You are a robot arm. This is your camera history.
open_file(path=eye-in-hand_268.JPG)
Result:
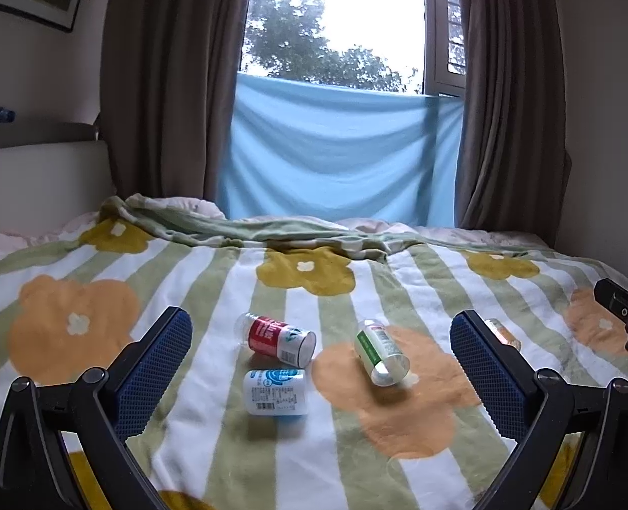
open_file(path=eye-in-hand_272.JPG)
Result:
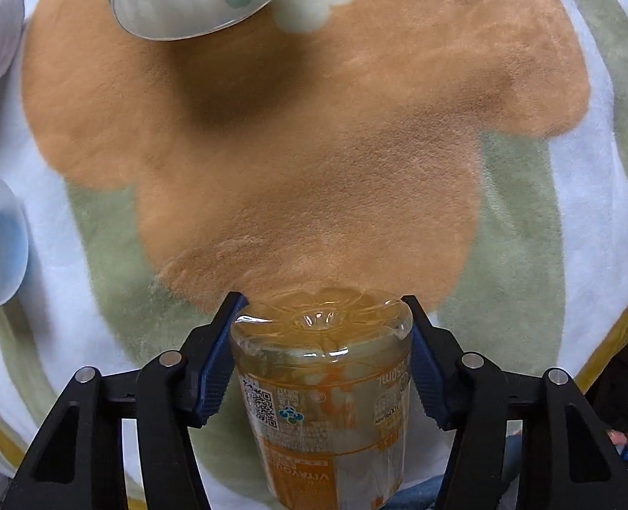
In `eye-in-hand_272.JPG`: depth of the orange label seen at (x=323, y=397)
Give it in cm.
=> 7.7 centimeters
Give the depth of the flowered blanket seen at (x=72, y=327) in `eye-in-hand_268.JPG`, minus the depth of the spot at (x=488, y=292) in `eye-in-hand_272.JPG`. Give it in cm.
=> 25.0 centimeters
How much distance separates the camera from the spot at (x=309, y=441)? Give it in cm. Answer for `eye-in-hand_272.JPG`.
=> 8.0 centimeters
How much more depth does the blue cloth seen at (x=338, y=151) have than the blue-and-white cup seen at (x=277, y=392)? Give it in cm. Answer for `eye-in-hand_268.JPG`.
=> 90.3 centimeters
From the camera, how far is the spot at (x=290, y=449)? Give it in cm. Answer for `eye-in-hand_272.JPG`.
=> 8.3 centimeters
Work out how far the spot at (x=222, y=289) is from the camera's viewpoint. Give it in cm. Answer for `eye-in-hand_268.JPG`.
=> 60.9 centimeters
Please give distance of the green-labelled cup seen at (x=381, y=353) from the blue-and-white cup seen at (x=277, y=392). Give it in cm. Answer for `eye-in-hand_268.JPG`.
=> 15.3 centimeters
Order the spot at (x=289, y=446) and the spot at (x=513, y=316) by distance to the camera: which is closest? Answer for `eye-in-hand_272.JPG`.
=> the spot at (x=289, y=446)
